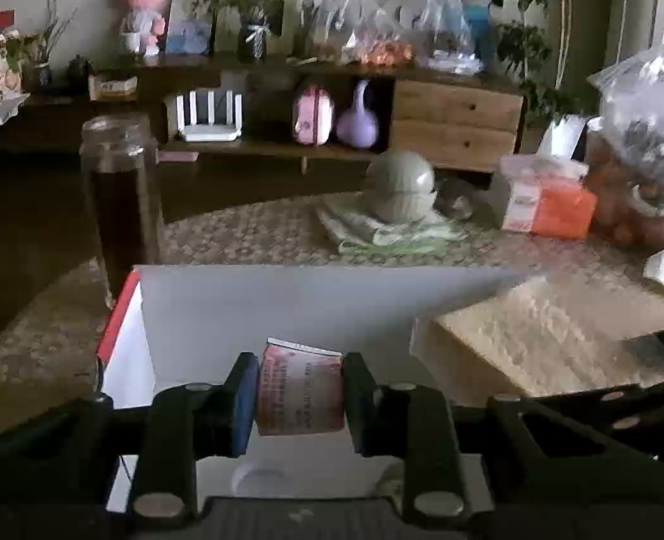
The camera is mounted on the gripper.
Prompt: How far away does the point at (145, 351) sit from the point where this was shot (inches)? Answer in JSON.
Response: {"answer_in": 12.2}

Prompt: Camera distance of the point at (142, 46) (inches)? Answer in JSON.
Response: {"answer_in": 66.3}

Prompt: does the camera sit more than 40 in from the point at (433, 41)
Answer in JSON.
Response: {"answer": true}

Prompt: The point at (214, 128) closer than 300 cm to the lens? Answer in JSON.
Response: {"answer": true}

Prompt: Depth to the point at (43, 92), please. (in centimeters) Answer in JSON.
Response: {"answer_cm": 171.3}

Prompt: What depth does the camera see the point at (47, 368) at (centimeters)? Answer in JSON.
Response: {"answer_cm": 34.1}

